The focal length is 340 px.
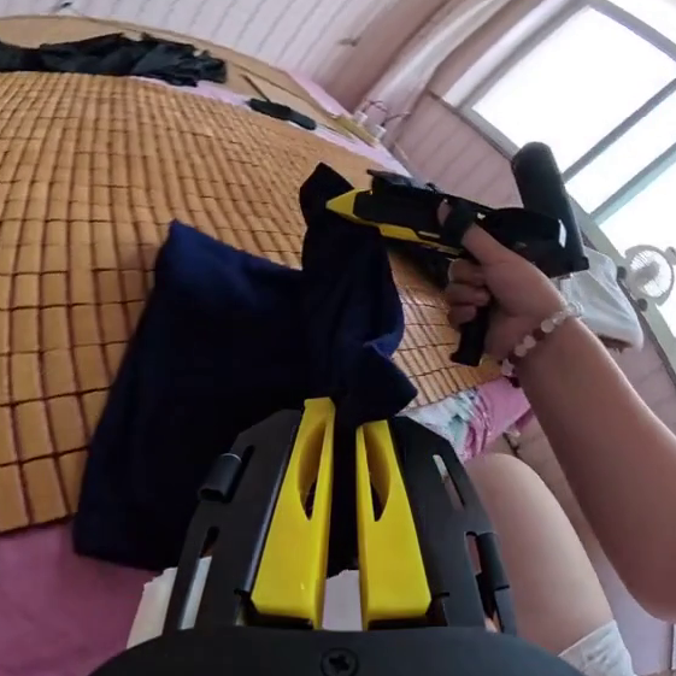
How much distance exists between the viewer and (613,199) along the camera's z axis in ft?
4.426

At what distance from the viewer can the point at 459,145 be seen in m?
1.741

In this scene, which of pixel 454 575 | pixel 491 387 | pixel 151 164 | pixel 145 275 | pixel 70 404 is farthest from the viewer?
pixel 491 387

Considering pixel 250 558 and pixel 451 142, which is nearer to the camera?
pixel 250 558

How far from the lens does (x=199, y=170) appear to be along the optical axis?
0.468 metres

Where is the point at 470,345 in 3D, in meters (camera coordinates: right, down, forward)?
(0.105, 0.004, 0.258)

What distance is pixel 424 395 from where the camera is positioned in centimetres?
43.2

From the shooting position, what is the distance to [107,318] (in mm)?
246

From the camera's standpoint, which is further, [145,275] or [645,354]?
[645,354]

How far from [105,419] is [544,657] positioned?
0.253m

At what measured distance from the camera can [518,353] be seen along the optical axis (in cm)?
23.1

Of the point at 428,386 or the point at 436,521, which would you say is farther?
the point at 428,386

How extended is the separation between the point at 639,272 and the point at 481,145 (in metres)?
1.058

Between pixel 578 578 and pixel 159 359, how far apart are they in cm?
42.6

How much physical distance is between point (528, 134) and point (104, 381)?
2249mm

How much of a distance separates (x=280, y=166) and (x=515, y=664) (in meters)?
0.737

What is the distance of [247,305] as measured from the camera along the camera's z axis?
1.029 feet

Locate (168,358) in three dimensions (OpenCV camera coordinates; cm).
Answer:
(-13.3, 1.2, 24.8)

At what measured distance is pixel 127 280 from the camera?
0.281 m

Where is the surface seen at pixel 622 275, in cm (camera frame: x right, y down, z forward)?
(127.5, -34.5, 121.6)

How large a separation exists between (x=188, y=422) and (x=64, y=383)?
97 mm

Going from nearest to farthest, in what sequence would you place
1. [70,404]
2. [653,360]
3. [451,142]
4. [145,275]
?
[70,404] → [145,275] → [653,360] → [451,142]

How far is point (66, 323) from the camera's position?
0.220 meters
